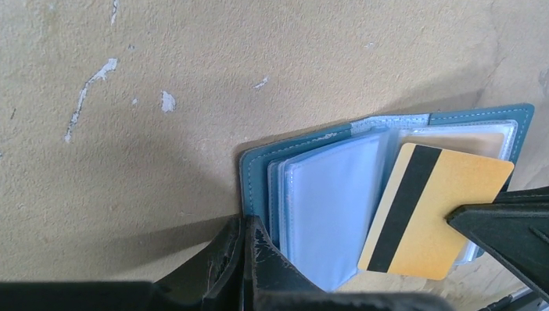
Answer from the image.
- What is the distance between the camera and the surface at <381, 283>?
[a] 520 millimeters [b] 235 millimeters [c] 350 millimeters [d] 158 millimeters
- b
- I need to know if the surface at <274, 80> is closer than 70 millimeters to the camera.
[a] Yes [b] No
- b
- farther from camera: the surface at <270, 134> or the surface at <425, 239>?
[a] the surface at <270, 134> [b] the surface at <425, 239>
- b
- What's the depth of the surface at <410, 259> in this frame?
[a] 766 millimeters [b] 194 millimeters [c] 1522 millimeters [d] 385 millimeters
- b
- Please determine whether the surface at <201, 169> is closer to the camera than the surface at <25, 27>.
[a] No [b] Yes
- a
